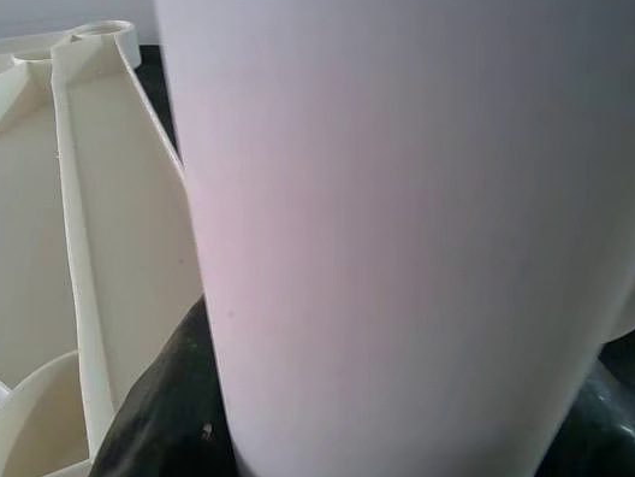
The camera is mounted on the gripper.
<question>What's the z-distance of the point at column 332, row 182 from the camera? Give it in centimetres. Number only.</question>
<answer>5.0</answer>
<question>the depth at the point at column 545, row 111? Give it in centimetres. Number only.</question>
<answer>4.4</answer>
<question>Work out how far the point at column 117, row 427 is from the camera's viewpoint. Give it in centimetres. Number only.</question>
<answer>6.2</answer>
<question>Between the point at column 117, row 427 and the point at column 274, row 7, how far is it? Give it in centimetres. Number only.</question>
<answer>5.3</answer>
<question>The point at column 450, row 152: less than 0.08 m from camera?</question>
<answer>Yes.</answer>
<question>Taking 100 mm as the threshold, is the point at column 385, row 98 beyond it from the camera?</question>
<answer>No.</answer>
